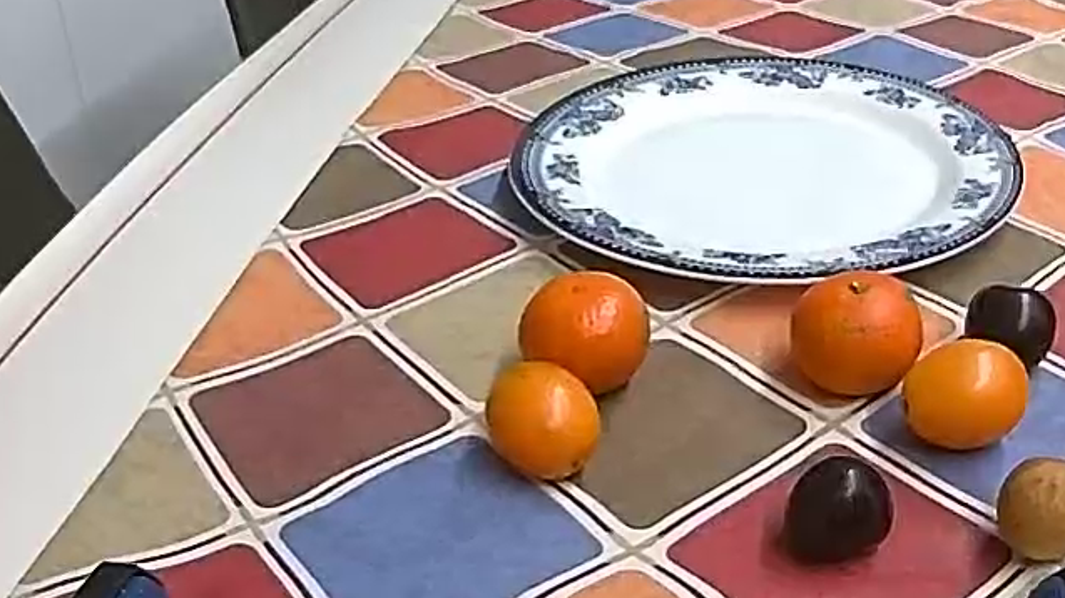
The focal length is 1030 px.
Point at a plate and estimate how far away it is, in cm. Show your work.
Position in the image: (698, 167)
Opposite edges: (512, 168), (1020, 168)
Apparent size = 1020 − 512 = 508 px
Physical size ≈ 21.7 cm
Distance from the camera = focal length × physical size / apparent size = 1030 × 21.7 / 508 = 44.0 cm
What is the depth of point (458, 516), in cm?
27.9
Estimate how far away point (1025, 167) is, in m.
0.439
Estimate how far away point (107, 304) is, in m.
0.390
